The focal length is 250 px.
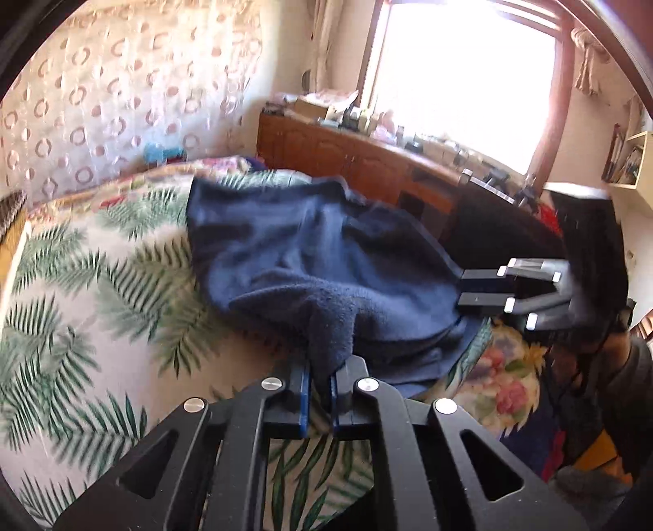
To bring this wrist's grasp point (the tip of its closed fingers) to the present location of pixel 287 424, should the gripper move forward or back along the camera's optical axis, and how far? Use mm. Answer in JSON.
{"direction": "back", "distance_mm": 65}

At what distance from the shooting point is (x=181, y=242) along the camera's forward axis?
10.13 inches

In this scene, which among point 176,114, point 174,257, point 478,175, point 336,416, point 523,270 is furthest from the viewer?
point 176,114

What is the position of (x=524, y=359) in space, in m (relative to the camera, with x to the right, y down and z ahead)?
(0.525, 0.214, 0.463)

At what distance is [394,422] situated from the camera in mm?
60

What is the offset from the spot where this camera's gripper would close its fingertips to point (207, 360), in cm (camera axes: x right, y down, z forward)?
(-8.2, 2.7, 3.4)

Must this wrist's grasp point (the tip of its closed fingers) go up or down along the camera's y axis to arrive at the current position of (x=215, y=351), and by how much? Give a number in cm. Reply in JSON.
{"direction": "down", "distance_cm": 2.2}

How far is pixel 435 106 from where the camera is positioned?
128.6 cm

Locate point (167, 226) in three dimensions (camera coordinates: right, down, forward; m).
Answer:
(-0.195, -0.063, 0.276)

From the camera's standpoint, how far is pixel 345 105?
1.549 meters

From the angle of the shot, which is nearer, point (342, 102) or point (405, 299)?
point (405, 299)

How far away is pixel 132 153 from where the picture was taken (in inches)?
51.19

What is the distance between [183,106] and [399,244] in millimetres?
1980

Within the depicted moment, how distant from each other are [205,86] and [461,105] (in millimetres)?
1812

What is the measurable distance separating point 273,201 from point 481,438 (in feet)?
0.961

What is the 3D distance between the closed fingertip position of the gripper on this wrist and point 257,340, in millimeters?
77

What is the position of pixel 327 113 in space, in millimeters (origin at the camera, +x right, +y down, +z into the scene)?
(47, -1108, 1471)

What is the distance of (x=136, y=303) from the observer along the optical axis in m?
0.183

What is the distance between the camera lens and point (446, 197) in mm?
1075

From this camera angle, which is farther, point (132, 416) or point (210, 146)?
point (210, 146)

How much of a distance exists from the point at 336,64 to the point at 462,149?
1.241m

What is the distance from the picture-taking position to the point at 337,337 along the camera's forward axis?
0.321 feet

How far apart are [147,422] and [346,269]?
0.204 metres

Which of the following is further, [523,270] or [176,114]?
[176,114]

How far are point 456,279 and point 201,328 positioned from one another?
0.833ft

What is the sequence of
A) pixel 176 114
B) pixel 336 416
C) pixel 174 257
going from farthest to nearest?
pixel 176 114 → pixel 174 257 → pixel 336 416

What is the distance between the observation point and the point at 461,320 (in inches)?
8.47
